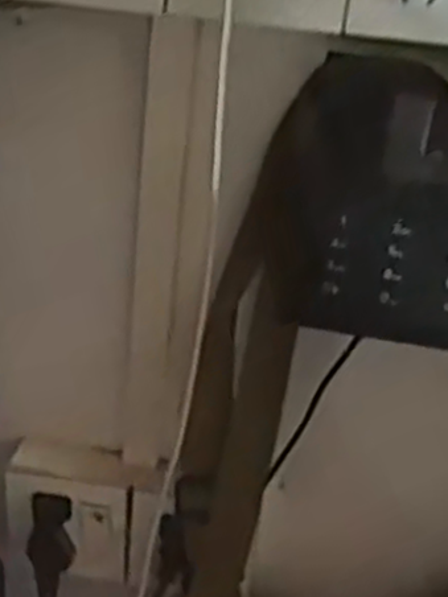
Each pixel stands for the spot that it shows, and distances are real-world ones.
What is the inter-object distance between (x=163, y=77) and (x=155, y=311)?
0.142m

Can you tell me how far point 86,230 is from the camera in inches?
24.03

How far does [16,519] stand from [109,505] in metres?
0.066

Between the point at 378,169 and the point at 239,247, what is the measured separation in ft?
0.320

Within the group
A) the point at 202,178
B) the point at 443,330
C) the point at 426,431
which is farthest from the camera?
the point at 426,431

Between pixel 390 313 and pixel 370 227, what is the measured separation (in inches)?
1.64

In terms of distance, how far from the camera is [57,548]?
0.671 metres

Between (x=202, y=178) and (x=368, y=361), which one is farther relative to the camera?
(x=368, y=361)

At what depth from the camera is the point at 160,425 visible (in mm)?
656

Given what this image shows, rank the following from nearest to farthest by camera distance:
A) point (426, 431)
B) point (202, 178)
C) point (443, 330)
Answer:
1. point (443, 330)
2. point (202, 178)
3. point (426, 431)

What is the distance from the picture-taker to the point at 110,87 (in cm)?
56.2

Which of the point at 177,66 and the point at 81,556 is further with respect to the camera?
the point at 81,556

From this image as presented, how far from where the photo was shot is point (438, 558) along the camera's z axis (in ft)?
2.212

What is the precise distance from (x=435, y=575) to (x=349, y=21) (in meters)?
0.367

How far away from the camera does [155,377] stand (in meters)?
0.641

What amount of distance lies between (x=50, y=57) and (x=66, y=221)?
9.6 centimetres

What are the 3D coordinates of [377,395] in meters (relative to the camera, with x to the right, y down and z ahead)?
(0.100, 0.065, 0.681)

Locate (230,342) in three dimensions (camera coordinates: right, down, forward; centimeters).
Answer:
(0.4, 2.6, 59.3)

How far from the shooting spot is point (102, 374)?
0.652m

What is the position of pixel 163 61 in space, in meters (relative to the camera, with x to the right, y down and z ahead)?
(-0.032, -0.121, 0.544)

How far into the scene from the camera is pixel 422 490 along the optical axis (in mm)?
672

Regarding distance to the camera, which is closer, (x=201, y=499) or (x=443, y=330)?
(x=443, y=330)

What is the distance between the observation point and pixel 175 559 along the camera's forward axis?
24.71 inches
